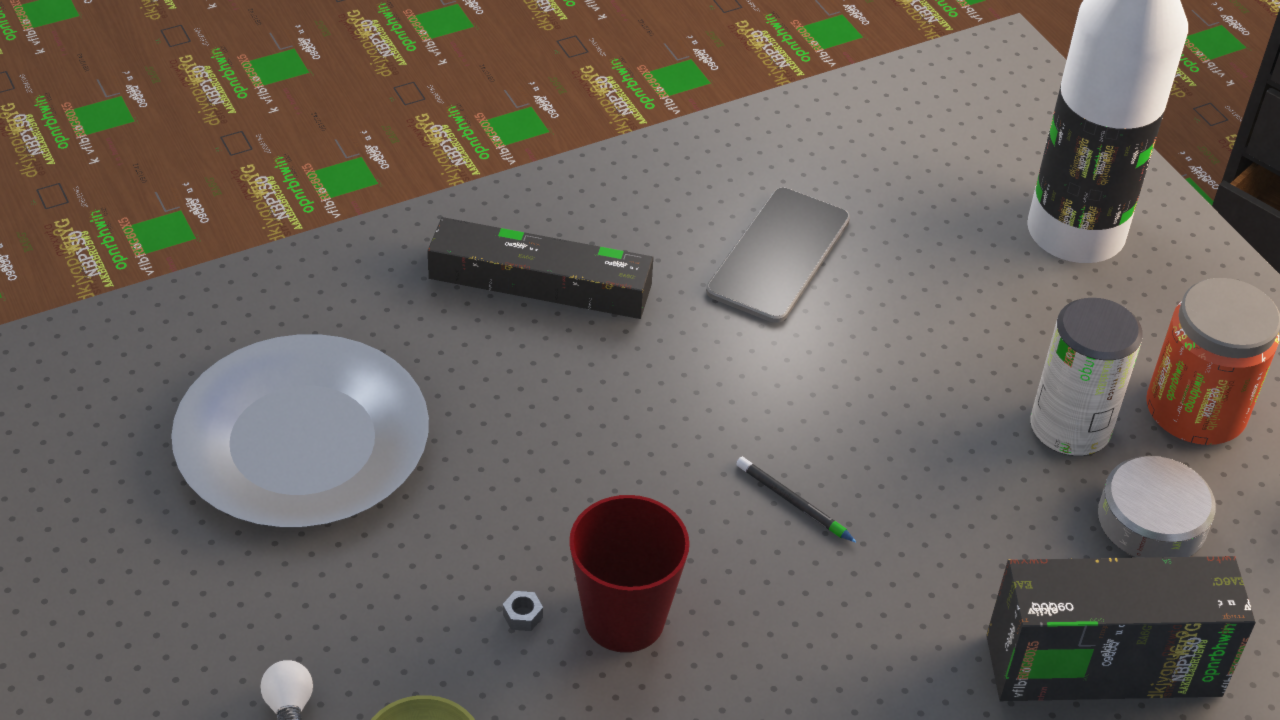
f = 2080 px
camera to the cup located at (627, 558) distance pls
Reply in plain English. -> I'd estimate 154 cm.
From the viewpoint of this shot, is the can located at (1156, 508) under 200 cm away? -> yes
Looking at this photo, what's the depth of the nut located at (520, 602)? Reply in plain English. -> About 154 cm from the camera.
Please determine how far apart the nut located at (520, 602) and the cup located at (627, 558) are. Reply in plain English. -> approx 9 cm
Would you say the spot at (168, 630) lies more than 60 cm from where the camera is? -> yes
Camera-to-spot at (1089, 465) range? Reply in plain English. -> Looks like 166 cm.
